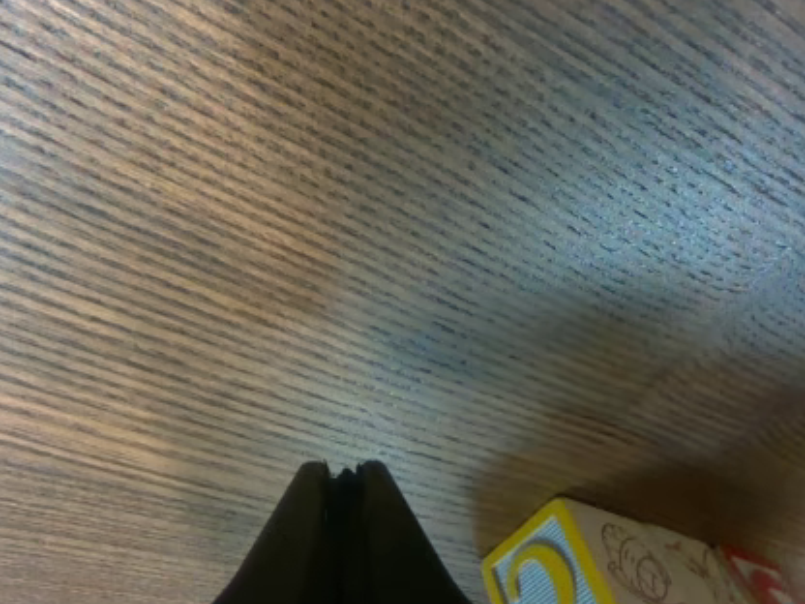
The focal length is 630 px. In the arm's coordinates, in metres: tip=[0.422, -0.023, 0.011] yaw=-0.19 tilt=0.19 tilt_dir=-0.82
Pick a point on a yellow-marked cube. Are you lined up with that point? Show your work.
Yellow-marked cube: pixel (587, 562)
Spot straight below the gripper: (326, 386)
Gap right in the image ≈ 0.051 m
Gap up in the image ≈ -0.039 m
Image right, in the arm's axes = (cos(yaw), sin(yaw)) = (cos(-0.19), sin(-0.19)) = (0.982, -0.189)
Image up, in the arm's axes = (-sin(yaw), cos(yaw)) = (0.189, 0.982)
Move = gap right * image right + gap up * image up = 0.051 * (0.982, -0.189) + (-0.039) * (0.189, 0.982) = (0.043, -0.048) m
Goal = tip + move = (0.422, -0.023) + (0.043, -0.048) = (0.465, -0.071) m
Length of the move = sqrt(0.043^2 + (-0.048)^2) = 0.064 m
Lined up (within 0.02 m)? 0.064 >= 0.02, so no
